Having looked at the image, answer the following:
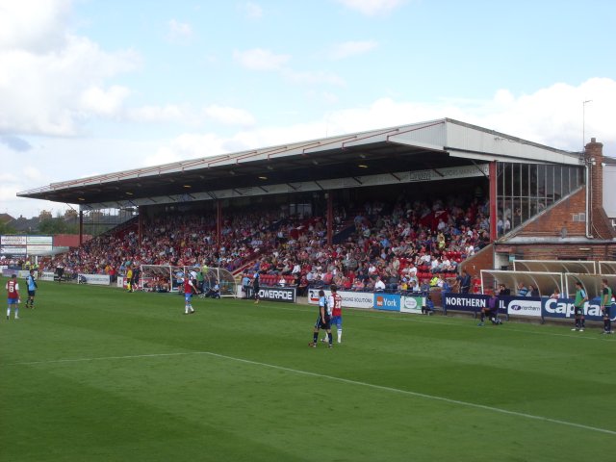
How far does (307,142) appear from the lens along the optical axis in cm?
4559

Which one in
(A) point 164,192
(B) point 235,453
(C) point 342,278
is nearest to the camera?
(B) point 235,453

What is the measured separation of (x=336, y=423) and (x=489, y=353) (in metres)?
10.2

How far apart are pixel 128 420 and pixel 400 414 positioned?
4686mm

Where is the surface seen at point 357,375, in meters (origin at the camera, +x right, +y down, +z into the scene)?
(1.15, 3.38, 17.05)

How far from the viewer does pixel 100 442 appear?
35.4 ft

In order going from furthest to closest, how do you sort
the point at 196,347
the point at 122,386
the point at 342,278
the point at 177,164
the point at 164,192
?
the point at 164,192 > the point at 177,164 > the point at 342,278 > the point at 196,347 > the point at 122,386

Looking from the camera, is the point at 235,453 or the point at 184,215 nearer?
the point at 235,453

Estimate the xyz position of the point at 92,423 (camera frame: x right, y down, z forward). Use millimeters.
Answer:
(-3533, 3154, 12016)

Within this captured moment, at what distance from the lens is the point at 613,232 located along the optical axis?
43.3 meters

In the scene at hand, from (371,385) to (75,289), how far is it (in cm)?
4384

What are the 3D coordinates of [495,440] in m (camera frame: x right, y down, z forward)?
(2.84, 3.18, 11.12)

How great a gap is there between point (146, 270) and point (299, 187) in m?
13.1

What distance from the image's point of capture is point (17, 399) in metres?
13.9

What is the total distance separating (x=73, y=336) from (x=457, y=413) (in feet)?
50.7

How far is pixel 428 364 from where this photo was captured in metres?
19.0

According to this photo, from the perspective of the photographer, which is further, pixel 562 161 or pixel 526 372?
pixel 562 161

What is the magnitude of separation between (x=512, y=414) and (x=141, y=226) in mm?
63755

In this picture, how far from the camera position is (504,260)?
128 ft

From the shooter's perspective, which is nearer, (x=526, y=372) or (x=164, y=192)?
(x=526, y=372)

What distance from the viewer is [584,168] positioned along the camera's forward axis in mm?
43781

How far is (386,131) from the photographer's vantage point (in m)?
39.9

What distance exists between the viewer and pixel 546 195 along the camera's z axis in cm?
4256
